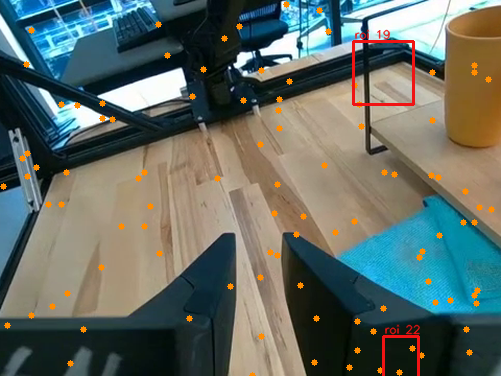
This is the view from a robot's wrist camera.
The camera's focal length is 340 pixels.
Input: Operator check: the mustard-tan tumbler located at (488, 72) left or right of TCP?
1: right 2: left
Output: 1: right
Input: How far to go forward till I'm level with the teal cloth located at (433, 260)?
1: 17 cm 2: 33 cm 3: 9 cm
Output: 1: 17 cm
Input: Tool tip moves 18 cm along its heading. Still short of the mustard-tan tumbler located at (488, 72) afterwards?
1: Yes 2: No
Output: 1: Yes
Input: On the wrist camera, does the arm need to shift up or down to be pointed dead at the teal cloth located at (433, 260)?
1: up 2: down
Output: 2: down
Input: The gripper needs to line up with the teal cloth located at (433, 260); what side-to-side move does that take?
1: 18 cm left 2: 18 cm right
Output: 2: 18 cm right
